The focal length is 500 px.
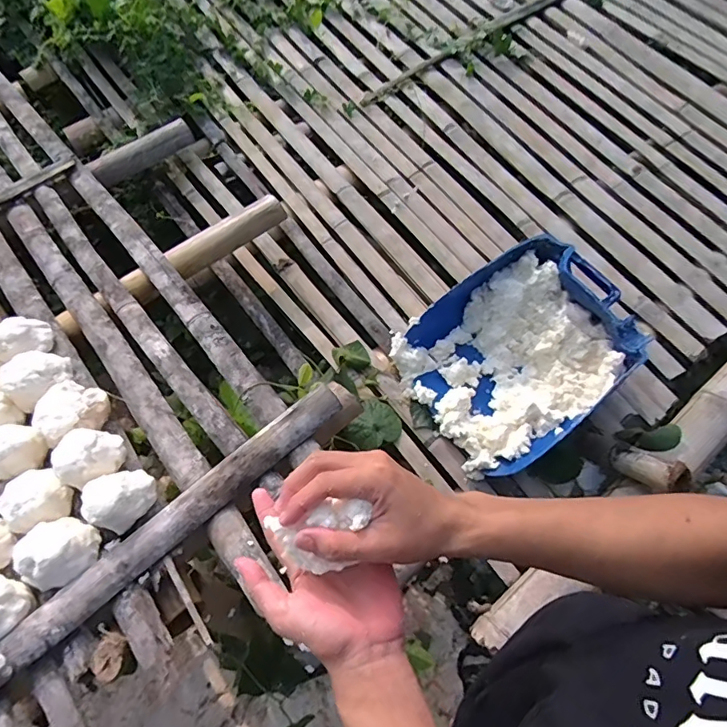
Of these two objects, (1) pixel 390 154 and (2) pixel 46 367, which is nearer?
(2) pixel 46 367

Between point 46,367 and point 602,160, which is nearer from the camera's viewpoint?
point 46,367

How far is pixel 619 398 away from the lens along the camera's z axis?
2.757 feet

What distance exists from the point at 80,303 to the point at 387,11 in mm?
1048

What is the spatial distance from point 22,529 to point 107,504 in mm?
132

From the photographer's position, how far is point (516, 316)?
0.850 metres

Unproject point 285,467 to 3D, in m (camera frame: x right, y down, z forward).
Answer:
(-0.099, 0.132, 0.628)

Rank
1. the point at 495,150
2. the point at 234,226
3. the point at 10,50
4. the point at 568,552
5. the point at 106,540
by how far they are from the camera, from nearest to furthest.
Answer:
the point at 568,552 < the point at 106,540 < the point at 234,226 < the point at 495,150 < the point at 10,50

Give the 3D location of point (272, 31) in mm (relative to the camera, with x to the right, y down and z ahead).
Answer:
(-231, -843, 1263)

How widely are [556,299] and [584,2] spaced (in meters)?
0.919

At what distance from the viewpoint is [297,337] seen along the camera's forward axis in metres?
0.918

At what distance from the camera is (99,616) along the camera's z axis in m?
0.565

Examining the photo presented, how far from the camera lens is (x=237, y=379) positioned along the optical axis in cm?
69.3

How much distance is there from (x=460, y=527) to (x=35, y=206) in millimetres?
981

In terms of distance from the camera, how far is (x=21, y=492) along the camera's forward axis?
59.2 centimetres

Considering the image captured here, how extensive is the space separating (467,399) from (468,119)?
680mm

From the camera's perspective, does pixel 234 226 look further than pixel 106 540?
Yes

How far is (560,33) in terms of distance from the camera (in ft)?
3.916

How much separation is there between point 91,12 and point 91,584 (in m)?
1.221

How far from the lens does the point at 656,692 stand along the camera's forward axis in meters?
0.282

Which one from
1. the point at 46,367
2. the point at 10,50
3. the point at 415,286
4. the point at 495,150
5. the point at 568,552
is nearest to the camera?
the point at 568,552

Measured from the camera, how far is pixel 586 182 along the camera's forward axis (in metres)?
1.031

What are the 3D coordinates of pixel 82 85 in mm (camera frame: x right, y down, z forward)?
(-693, -687, 1224)
